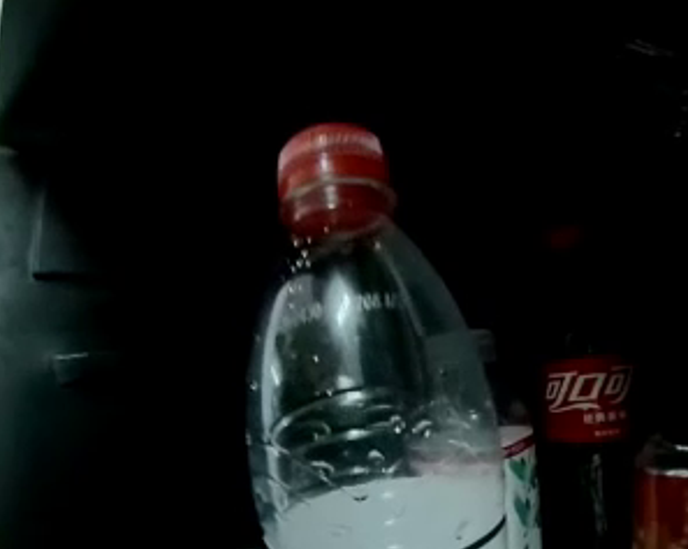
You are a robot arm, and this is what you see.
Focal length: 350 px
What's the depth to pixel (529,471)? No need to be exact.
13 cm.
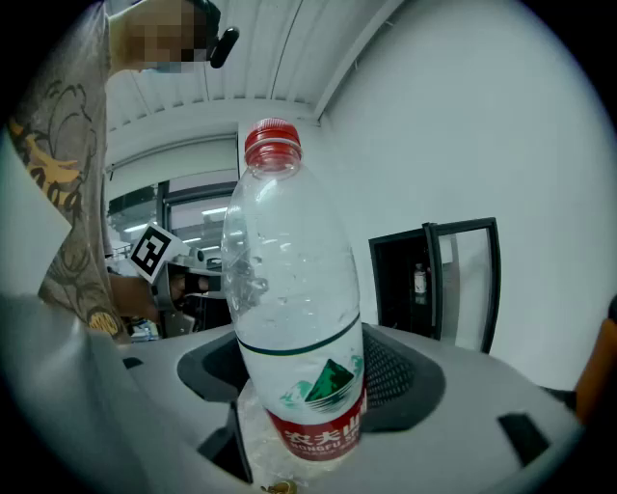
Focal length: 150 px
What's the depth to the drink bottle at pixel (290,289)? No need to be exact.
7 cm.
